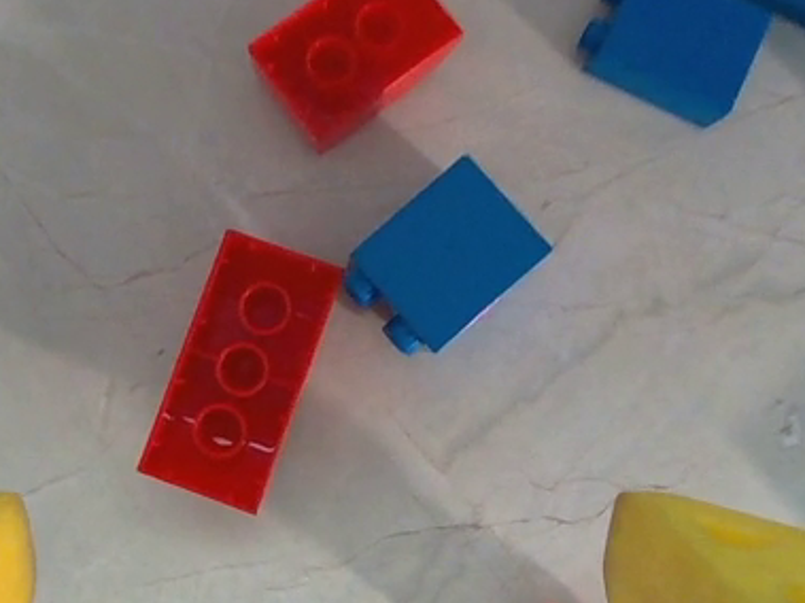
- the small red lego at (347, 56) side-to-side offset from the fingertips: right: 0.3 inches
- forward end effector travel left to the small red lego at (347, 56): 5.8 inches
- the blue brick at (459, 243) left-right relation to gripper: right
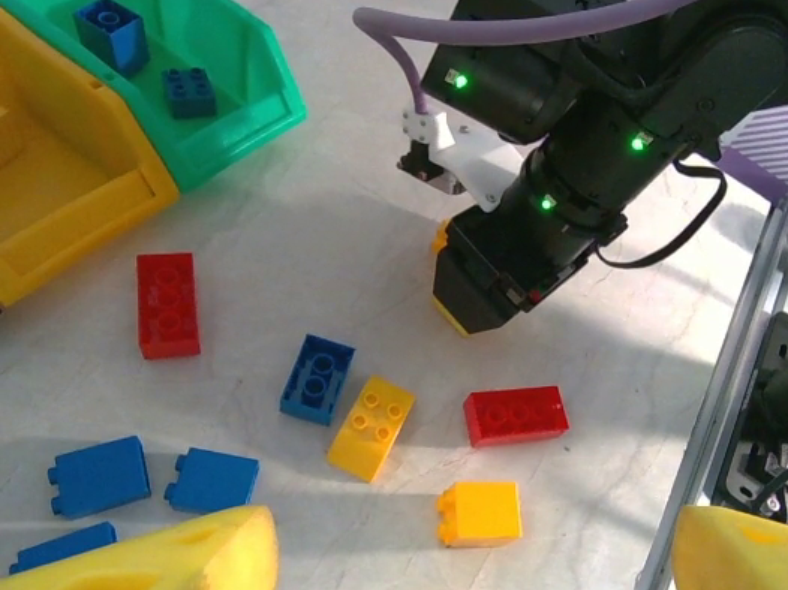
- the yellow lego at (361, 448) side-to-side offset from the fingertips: left: 2.6 inches
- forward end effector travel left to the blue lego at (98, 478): 6.6 inches
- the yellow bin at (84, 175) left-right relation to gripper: left
